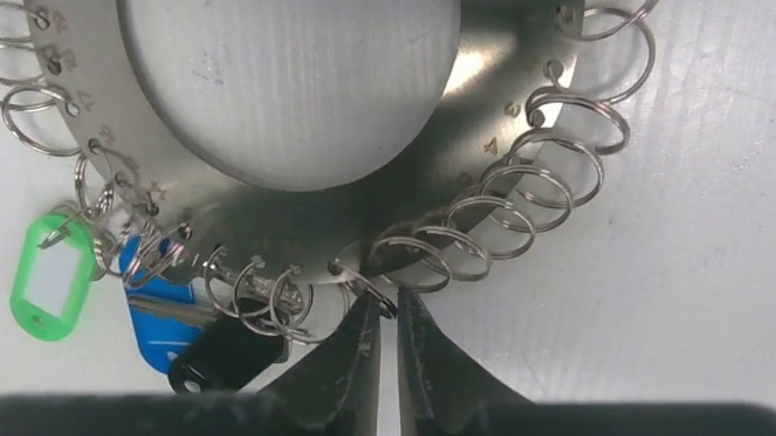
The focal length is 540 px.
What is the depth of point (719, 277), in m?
0.14
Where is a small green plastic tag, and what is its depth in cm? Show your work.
Pixel: (55, 274)
Edge pixels: (18, 267), (89, 285)
Size in pixels = √((89 − 18)² + (285 − 267)²) = 73 px
Actual size ≈ 2.4 cm
Distance from the camera = focal length × actual size ÷ size in pixels = 540 × 2.4 ÷ 73 = 17.8 cm
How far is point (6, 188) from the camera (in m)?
0.17
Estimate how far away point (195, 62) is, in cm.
14.1
